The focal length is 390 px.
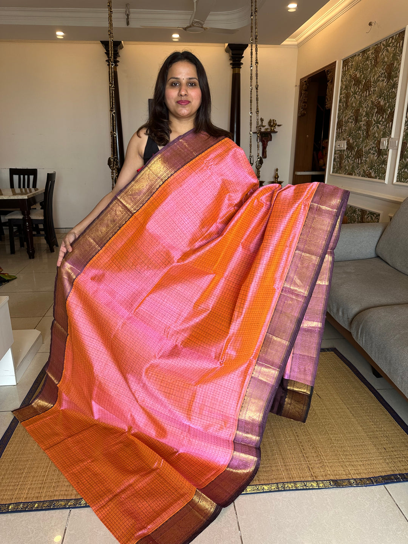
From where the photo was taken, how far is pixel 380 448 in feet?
4.95

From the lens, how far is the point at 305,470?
1.40 meters

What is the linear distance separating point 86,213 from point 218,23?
9.93 feet

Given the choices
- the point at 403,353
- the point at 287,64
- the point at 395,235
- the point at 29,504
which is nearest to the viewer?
the point at 29,504

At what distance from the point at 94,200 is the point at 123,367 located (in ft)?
15.5

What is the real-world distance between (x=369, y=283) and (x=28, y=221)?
365 cm

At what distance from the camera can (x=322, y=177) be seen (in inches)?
230

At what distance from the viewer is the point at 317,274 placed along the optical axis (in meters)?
1.41

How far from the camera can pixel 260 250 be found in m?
1.42

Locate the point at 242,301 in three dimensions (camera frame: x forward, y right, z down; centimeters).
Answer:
(140, 14, 11)

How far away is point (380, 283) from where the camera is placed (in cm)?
214

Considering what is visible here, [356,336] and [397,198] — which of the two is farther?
[397,198]

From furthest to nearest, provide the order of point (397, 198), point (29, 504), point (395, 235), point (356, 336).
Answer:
point (397, 198) → point (395, 235) → point (356, 336) → point (29, 504)

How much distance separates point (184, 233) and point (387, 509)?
115 centimetres

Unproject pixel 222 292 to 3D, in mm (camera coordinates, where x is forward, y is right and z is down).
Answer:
(1438, 67, 75)

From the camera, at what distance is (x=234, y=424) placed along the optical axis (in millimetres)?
1360

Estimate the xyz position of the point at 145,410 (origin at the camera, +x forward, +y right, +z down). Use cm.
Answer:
(141, -21, 50)

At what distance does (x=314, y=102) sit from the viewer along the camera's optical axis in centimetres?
542

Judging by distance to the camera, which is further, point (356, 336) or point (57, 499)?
point (356, 336)

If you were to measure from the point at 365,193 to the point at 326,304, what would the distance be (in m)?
2.53

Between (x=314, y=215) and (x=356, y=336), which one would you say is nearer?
(x=314, y=215)

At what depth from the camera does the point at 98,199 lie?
5.75m

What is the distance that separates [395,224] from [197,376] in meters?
1.80
